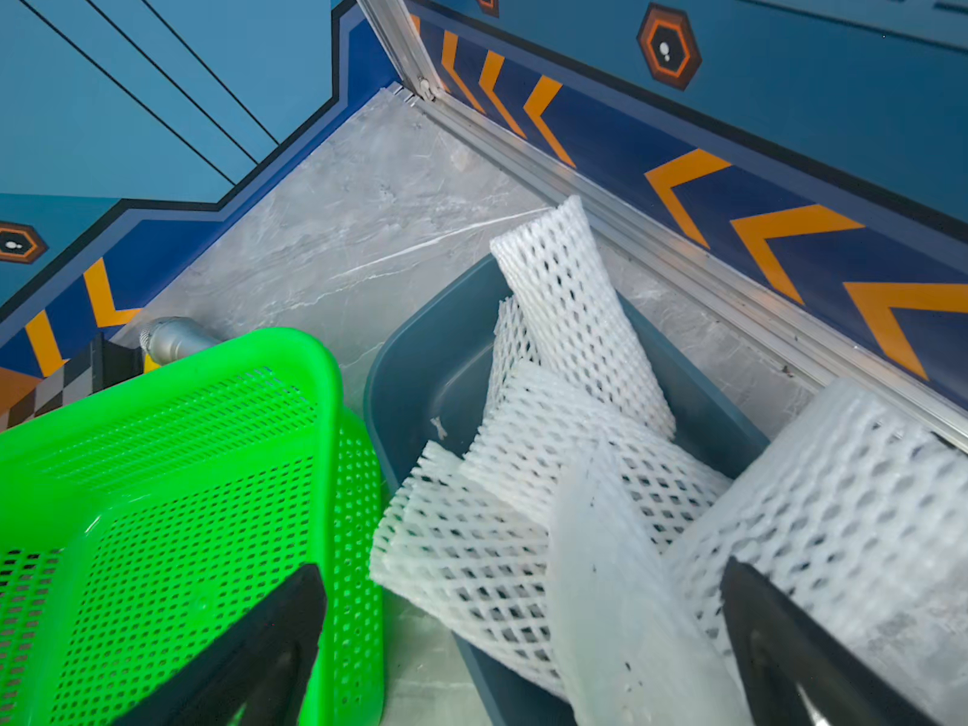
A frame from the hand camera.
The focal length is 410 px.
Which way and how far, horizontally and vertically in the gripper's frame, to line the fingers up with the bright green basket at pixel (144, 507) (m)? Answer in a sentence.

Go 0.346 m left and 0.192 m down.

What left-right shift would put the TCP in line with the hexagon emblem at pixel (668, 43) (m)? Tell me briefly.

0.080 m right, more or less.

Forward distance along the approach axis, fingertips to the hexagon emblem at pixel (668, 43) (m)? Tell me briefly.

Still 0.223 m.

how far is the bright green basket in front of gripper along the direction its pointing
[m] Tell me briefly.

About 0.206 m, forward only.

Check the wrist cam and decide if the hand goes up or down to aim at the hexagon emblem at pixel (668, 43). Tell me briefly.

Up, toward the hexagon emblem at pixel (668, 43).

